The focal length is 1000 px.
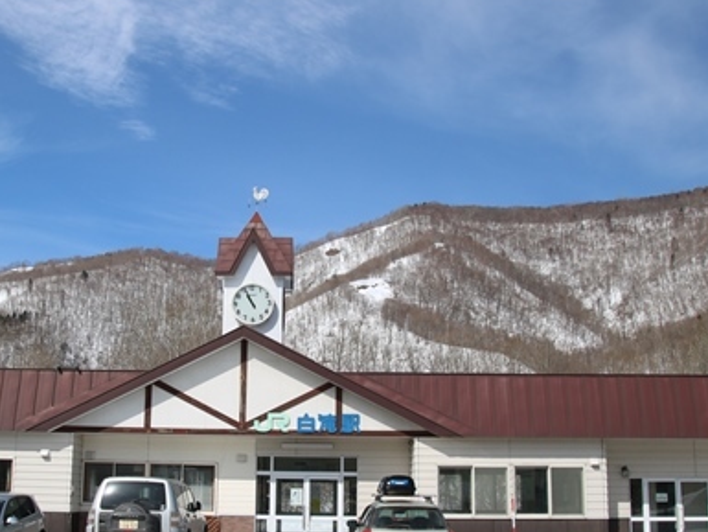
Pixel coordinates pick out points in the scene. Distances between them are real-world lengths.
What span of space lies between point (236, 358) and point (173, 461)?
10.2 ft

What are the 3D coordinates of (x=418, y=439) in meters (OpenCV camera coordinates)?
(1.52, 4.11, 23.75)

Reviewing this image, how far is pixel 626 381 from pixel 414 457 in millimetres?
5360

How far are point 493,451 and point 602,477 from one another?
268cm

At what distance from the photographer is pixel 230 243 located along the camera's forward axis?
28197 millimetres

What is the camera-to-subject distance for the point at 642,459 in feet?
82.7

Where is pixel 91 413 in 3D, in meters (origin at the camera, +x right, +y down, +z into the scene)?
(-6.11, 3.42, 22.79)

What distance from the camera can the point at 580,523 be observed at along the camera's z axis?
2398cm

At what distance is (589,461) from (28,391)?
13.6 meters

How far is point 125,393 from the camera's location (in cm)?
2278

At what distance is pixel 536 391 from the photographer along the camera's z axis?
79.0 ft

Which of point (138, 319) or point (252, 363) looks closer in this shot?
point (252, 363)

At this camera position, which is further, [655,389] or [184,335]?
[184,335]

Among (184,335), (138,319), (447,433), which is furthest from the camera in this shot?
(138,319)

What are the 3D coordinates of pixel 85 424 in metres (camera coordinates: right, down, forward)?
(-6.26, 3.69, 22.86)

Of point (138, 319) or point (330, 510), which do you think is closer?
point (330, 510)

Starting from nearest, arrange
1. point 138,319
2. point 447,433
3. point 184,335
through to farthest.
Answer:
point 447,433
point 184,335
point 138,319

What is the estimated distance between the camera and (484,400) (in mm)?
23972

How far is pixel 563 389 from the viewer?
79.0 feet

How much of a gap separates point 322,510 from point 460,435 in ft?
12.8

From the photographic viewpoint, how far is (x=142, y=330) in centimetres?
6105

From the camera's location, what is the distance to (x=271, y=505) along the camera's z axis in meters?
23.9

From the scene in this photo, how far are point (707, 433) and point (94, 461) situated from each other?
1467 cm
